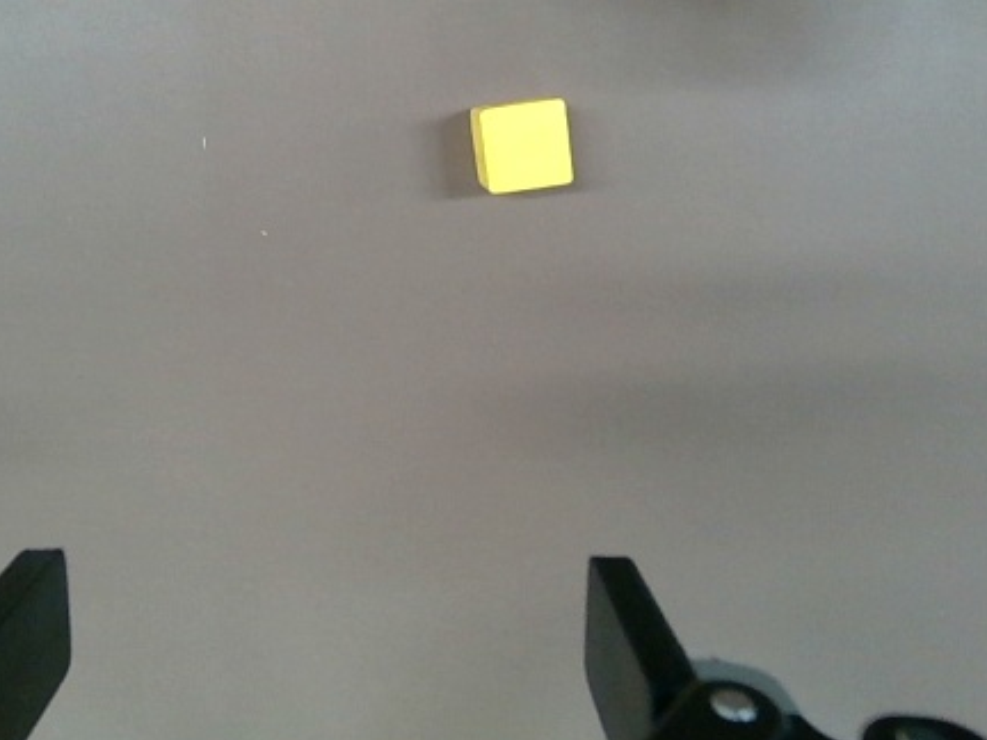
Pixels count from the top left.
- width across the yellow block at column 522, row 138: 2.1 inches
